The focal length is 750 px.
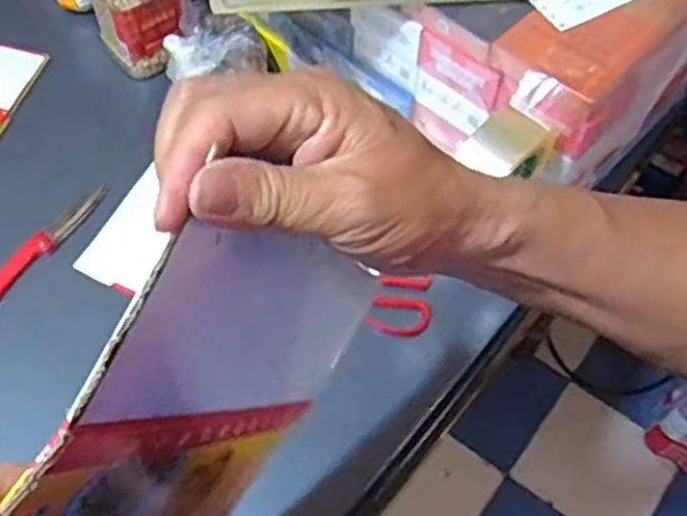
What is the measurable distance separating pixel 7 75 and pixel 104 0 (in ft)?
0.559

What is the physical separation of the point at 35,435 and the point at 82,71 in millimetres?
479

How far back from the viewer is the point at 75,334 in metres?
0.716

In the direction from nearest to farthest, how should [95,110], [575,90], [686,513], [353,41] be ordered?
[575,90] < [353,41] < [95,110] < [686,513]

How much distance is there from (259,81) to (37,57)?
0.784 metres

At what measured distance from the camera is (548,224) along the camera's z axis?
0.303 metres

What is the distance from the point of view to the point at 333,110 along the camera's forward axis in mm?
258

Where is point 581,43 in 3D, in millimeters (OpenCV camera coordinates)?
(206, -187, 677)

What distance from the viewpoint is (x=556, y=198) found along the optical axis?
12.12 inches

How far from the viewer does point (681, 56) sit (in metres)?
0.721

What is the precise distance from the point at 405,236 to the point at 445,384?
56.0 cm

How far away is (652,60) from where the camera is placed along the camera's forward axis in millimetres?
690

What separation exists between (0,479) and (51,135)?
715 mm

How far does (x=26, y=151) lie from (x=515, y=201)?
0.725 metres

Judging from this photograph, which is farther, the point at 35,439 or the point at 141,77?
the point at 141,77

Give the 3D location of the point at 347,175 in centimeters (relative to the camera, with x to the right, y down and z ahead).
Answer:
(0.1, -2.8, 25.1)

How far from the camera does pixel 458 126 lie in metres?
0.777

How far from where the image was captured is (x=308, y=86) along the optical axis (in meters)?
0.262

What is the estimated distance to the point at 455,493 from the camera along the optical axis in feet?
4.675

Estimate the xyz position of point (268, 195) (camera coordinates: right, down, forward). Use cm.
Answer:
(-2.5, -2.1, 24.6)

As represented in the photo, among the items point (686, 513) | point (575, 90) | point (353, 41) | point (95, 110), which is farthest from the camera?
point (686, 513)

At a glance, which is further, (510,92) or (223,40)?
(223,40)

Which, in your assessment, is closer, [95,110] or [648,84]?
[648,84]
